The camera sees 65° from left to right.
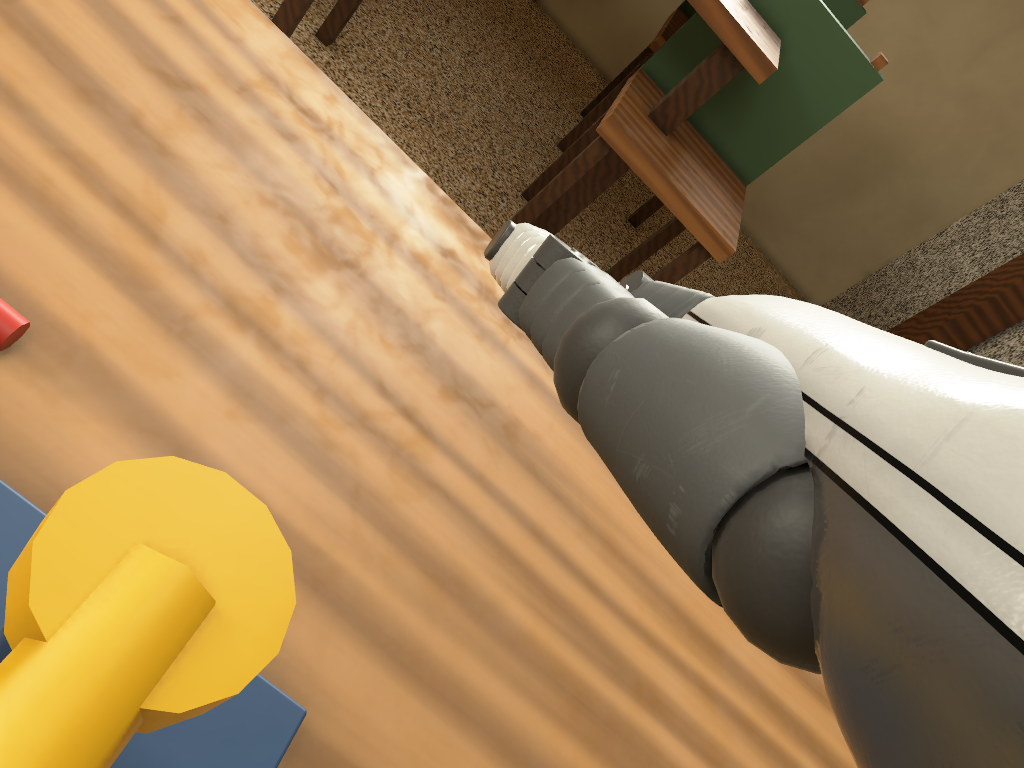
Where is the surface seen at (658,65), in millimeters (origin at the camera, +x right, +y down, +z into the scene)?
(390, -848, 2147)

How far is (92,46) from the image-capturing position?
43.8cm

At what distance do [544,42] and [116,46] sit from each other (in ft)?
9.791

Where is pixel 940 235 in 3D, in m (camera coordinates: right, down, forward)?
(1.737, -0.602, 3.268)

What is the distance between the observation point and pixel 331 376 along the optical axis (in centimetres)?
43.3

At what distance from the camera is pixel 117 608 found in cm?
14.5

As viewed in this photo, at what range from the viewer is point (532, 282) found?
0.149 m

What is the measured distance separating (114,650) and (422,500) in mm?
293

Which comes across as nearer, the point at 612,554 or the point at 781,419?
the point at 781,419

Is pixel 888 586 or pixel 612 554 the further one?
pixel 612 554

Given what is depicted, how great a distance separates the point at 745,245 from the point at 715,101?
148.6cm

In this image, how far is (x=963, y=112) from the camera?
311.4 cm

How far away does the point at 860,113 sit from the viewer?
3221 millimetres

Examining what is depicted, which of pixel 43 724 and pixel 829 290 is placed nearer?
pixel 43 724

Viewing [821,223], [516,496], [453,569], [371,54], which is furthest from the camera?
[821,223]

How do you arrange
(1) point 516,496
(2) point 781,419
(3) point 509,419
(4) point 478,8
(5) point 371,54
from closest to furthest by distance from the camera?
1. (2) point 781,419
2. (1) point 516,496
3. (3) point 509,419
4. (5) point 371,54
5. (4) point 478,8

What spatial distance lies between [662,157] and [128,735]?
6.328 feet

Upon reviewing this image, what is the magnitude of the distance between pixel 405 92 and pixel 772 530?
2381 millimetres

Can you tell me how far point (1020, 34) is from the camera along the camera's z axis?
292.0cm

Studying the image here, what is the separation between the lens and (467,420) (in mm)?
487

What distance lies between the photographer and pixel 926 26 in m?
2.989

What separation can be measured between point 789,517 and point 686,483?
0.044ft

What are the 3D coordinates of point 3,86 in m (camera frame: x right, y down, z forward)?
(-0.244, -0.143, 0.387)
